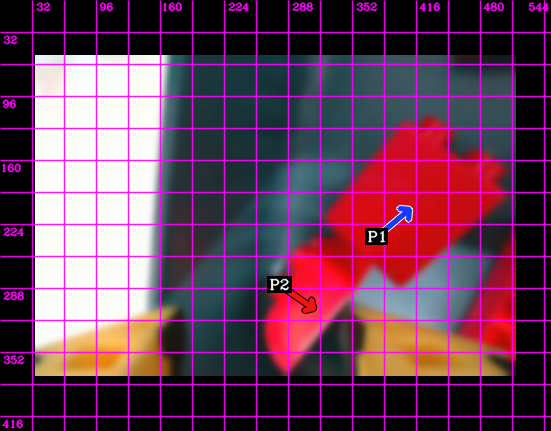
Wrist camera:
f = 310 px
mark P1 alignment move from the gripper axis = Right by 4.1cm, up by 3.3cm.
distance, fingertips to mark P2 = 2.2cm.
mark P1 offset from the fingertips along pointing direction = 1.0cm.
